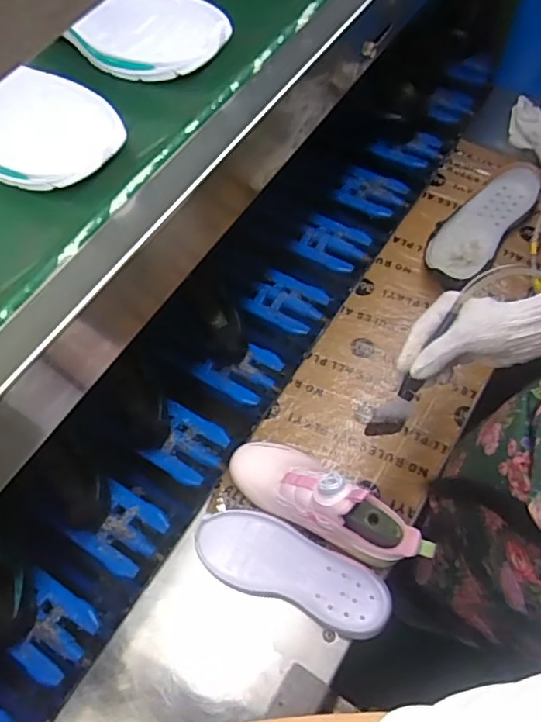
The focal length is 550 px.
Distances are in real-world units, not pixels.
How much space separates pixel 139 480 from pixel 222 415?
1.035 ft

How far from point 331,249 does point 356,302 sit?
0.454 feet

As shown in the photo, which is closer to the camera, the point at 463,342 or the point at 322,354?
the point at 463,342

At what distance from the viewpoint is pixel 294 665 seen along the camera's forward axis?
60.8 centimetres

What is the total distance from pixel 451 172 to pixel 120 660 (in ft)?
2.825

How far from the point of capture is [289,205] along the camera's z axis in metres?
0.972

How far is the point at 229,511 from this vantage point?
665 mm

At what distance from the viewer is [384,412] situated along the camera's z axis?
0.577 m

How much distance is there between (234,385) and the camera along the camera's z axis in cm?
82.2

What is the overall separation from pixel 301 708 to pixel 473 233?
676 millimetres

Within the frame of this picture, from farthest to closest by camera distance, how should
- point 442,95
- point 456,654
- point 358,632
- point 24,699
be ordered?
1. point 442,95
2. point 24,699
3. point 456,654
4. point 358,632

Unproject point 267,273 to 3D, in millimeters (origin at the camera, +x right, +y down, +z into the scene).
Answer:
(-6, -147, 926)

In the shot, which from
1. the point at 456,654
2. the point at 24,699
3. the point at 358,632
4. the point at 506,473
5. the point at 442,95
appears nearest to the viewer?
the point at 506,473

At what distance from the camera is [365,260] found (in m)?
0.901

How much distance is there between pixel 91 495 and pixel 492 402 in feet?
1.758

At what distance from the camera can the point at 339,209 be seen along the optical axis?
102.1 centimetres

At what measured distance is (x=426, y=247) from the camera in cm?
83.1

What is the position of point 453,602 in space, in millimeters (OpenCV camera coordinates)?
(211, 277, 633)

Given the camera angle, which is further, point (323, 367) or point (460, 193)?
point (460, 193)

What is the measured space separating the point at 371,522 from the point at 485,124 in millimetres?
765

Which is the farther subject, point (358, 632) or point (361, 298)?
point (361, 298)

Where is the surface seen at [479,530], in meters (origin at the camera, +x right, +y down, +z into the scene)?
(0.218, 0.177, 0.575)

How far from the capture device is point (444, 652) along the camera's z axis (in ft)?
2.276
